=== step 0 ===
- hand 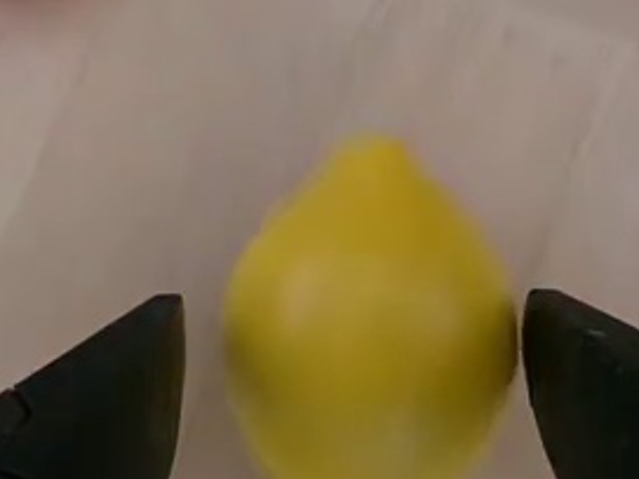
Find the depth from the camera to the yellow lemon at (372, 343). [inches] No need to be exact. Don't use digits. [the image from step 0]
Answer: four inches
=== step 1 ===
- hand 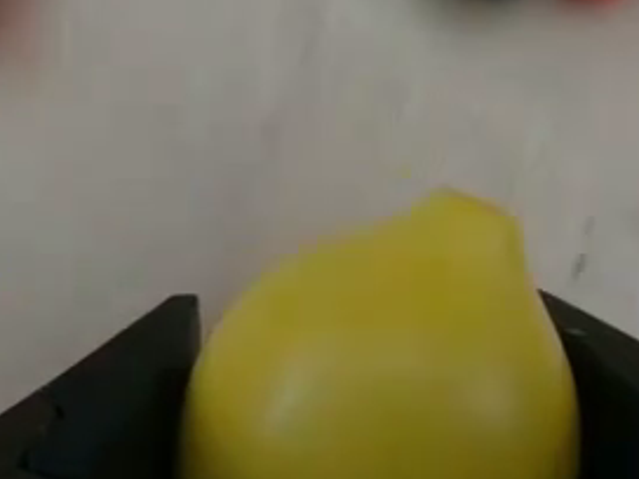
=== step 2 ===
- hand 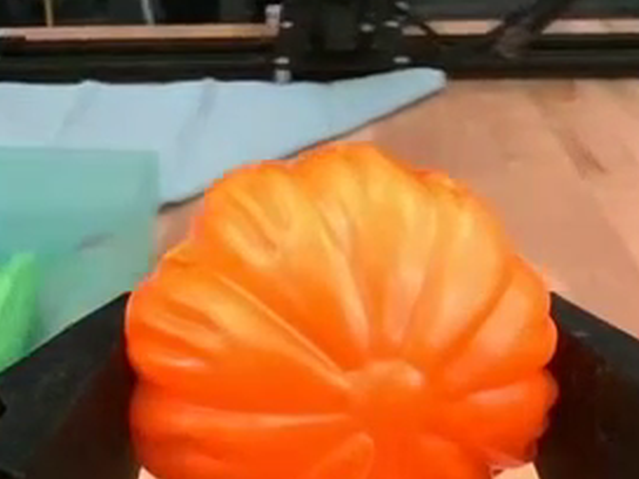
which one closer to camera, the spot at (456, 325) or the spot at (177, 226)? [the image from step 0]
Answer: the spot at (456, 325)
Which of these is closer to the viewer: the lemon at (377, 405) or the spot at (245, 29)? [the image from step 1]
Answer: the lemon at (377, 405)
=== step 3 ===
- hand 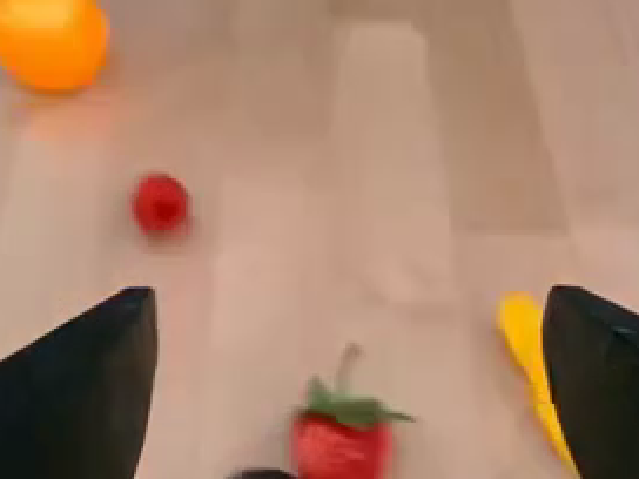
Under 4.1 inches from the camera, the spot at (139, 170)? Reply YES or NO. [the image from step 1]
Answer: NO
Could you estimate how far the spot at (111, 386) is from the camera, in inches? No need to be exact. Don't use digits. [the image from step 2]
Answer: three inches
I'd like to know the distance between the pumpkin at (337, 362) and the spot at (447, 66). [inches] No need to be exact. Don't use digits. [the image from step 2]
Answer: twenty-six inches
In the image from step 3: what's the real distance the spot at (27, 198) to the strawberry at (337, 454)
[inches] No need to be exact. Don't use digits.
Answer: seven inches
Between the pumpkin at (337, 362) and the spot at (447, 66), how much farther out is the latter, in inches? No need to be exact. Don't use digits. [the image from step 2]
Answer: twenty-four inches
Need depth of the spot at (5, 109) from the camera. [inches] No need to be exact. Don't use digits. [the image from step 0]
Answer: six inches
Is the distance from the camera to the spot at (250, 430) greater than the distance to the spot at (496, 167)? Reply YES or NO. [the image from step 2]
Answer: NO
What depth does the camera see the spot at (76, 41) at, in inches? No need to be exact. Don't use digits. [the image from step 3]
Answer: thirteen inches
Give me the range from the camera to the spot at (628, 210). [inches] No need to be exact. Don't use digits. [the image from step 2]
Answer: twenty inches
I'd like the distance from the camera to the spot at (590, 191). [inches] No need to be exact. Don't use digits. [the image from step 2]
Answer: twenty-one inches
